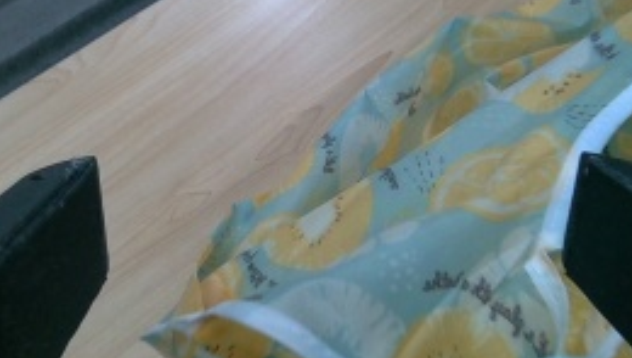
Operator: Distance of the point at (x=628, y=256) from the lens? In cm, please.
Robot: 8.4
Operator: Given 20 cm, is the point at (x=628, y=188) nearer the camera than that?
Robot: yep
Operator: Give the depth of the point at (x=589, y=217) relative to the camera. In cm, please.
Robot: 9.2
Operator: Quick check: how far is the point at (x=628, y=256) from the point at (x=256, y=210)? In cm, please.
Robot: 16.4
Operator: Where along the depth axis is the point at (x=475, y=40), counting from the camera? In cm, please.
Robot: 29.0
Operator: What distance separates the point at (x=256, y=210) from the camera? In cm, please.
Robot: 23.0
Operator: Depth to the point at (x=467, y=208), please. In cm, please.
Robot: 15.3
